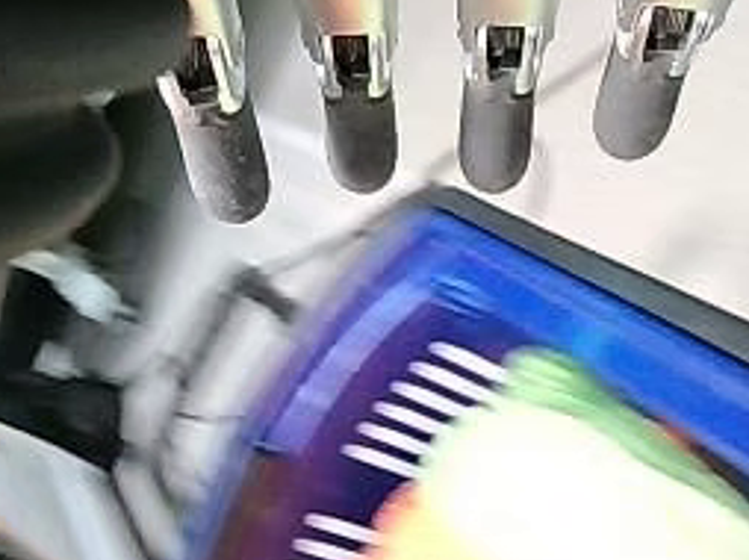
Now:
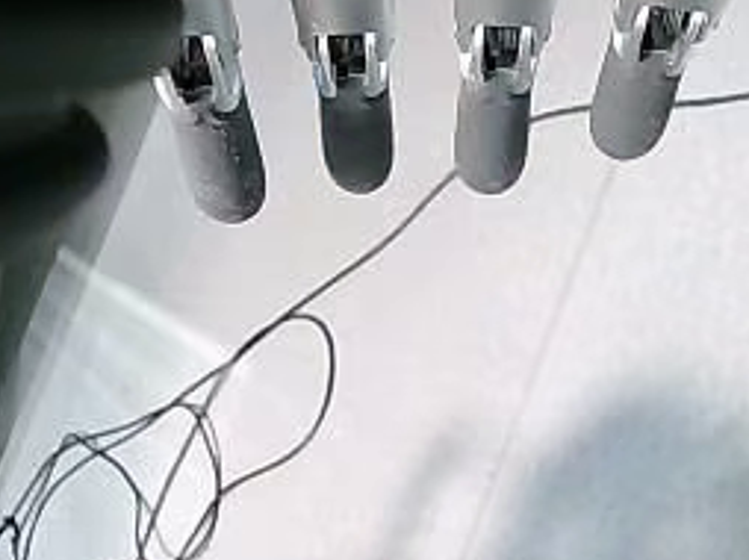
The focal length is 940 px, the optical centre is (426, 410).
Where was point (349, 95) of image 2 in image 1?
on the gripper
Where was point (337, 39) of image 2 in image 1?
on the gripper
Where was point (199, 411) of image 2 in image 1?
hidden
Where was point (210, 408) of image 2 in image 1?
hidden
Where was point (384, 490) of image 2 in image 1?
hidden
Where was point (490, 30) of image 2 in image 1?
on the gripper
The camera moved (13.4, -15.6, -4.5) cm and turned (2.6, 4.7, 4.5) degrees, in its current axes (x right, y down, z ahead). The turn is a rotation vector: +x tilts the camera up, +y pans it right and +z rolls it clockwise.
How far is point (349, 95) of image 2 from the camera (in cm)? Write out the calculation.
In image 1: it moves with the camera, so can't triangulate
Depth by eye ≈ 16.6 cm
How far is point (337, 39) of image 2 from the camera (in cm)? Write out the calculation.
In image 1: it moves with the camera, so can't triangulate
Depth by eye ≈ 15.2 cm
